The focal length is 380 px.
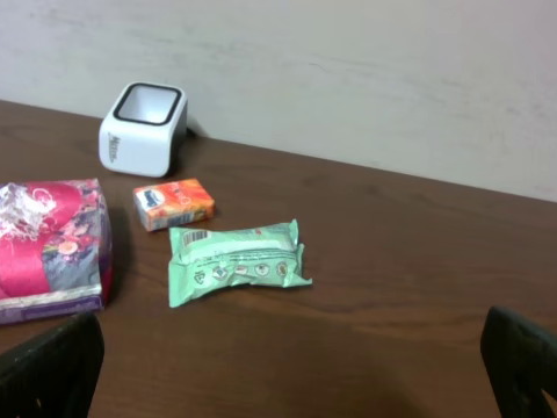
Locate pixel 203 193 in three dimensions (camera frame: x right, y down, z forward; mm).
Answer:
(-82, -17, 415)

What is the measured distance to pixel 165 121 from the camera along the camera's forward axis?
0.471 meters

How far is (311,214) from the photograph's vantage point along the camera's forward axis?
0.462m

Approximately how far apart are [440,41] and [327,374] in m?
0.461

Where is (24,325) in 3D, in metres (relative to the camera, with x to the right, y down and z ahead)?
(-0.183, 0.084, 0.274)

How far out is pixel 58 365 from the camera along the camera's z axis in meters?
0.076

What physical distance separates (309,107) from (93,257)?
1.309 ft

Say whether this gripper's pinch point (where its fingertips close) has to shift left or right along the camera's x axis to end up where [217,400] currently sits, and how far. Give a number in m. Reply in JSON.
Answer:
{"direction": "left", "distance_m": 0.042}

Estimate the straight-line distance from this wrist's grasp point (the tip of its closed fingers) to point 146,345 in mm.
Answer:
215

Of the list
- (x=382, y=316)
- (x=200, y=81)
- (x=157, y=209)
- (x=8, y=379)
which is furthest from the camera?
(x=200, y=81)

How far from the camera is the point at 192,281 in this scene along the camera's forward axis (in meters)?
0.313

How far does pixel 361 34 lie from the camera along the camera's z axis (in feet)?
1.693

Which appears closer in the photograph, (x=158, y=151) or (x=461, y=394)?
(x=461, y=394)

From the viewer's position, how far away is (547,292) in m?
0.397

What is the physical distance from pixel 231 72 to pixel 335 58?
0.508 feet

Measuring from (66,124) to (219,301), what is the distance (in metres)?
0.431

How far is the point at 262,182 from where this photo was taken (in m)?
0.516

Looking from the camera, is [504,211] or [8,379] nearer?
[8,379]

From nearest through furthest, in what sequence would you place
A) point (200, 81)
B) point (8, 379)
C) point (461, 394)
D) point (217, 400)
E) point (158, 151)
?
point (8, 379) < point (217, 400) < point (461, 394) < point (158, 151) < point (200, 81)

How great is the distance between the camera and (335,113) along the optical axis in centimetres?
57.5

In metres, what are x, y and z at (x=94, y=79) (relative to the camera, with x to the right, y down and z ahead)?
(-0.288, -0.203, 0.592)

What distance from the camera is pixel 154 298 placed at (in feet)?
1.027

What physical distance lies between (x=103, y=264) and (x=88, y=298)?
27 mm

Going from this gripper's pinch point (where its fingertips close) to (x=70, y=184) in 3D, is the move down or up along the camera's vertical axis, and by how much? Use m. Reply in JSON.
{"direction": "up", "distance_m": 0.057}

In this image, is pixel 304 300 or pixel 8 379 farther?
pixel 304 300

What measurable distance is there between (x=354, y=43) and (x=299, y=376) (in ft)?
1.453

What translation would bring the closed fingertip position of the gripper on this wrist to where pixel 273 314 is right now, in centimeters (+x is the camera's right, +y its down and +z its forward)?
(-0.6, 5.4, 22.2)
